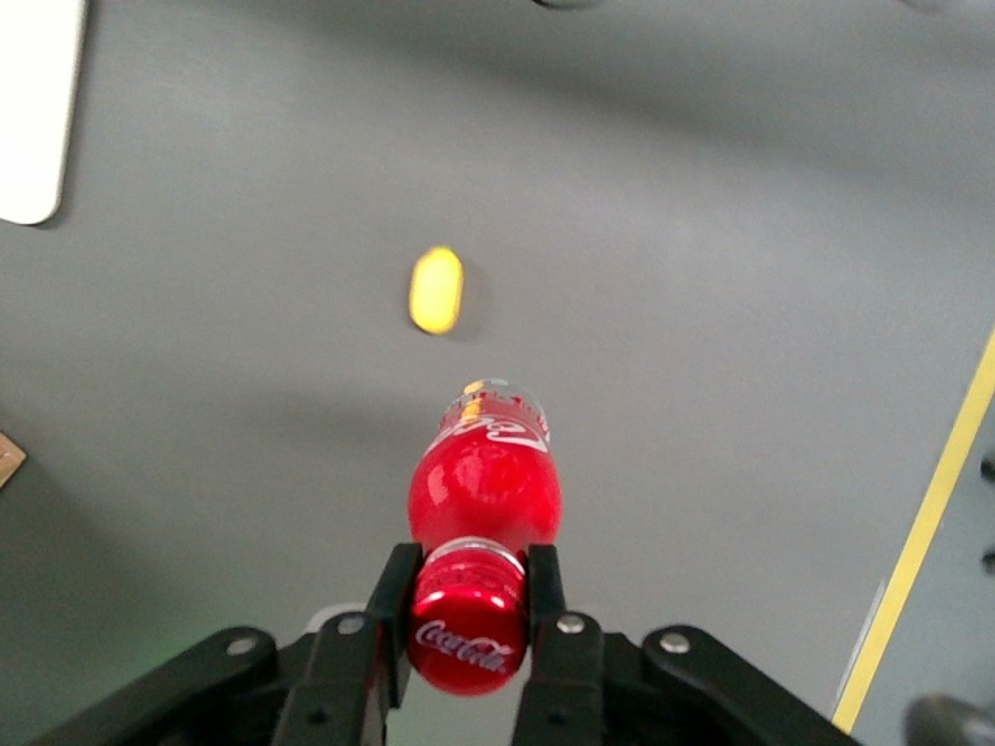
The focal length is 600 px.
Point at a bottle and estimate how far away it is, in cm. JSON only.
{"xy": [485, 501], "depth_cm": 15.8}
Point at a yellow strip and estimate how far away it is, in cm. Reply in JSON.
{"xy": [890, 602], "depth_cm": 69.4}
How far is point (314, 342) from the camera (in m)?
0.653
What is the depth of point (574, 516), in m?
0.681
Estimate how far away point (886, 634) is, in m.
0.702
